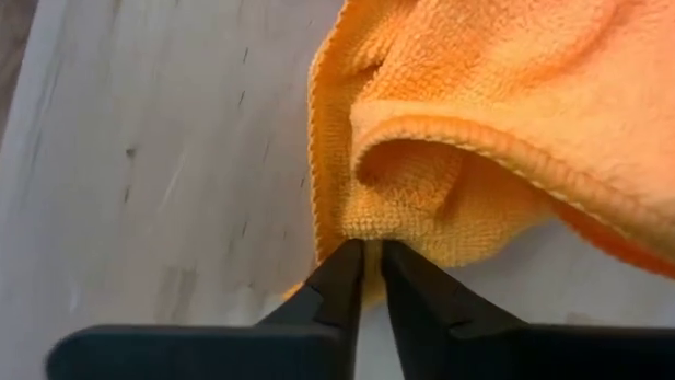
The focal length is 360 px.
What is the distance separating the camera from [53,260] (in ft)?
0.292

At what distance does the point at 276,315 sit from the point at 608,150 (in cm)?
6.7

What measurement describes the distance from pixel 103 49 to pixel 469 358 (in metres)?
0.100

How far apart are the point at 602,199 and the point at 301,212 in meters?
0.066

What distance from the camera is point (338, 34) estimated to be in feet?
0.283

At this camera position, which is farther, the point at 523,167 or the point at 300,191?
the point at 300,191

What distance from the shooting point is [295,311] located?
63mm

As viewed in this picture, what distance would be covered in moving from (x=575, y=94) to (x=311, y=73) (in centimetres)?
5.9

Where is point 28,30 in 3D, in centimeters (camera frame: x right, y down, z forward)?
(-7.0, -3.6, 8.2)

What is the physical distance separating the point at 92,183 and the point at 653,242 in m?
0.119

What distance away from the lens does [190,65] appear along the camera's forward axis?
8.7 centimetres

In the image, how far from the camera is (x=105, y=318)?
0.093m

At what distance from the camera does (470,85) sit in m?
0.082

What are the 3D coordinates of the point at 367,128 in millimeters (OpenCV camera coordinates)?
(7, -15, 85)

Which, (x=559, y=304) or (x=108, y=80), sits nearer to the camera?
(x=108, y=80)

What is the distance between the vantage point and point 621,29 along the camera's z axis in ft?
0.249

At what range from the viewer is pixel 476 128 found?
0.072 meters

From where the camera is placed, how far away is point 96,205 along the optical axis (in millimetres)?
89

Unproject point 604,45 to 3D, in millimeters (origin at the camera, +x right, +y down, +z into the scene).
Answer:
(59, -32, 76)

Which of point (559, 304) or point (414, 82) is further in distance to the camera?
point (559, 304)

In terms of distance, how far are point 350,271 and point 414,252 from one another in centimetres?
2.0
